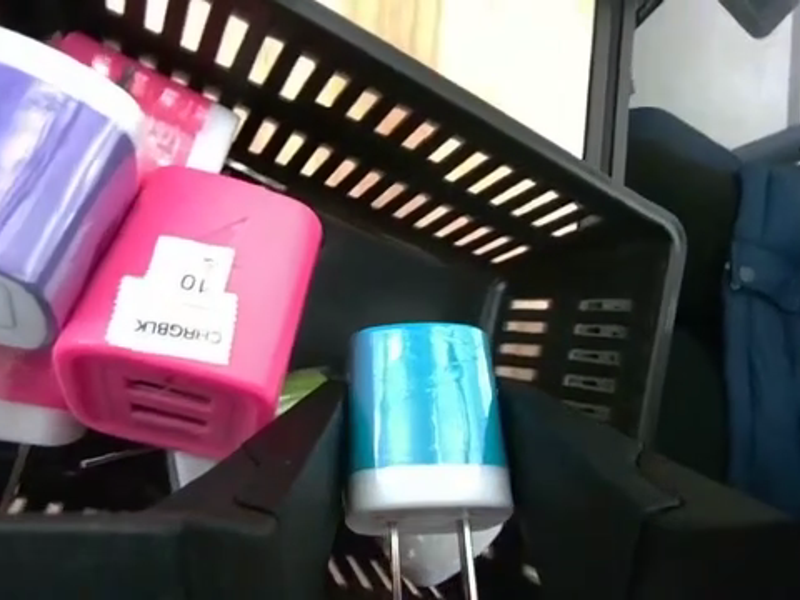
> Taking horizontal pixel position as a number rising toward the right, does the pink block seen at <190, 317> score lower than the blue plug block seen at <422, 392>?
Yes
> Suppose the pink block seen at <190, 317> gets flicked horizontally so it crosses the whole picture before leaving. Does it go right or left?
Right
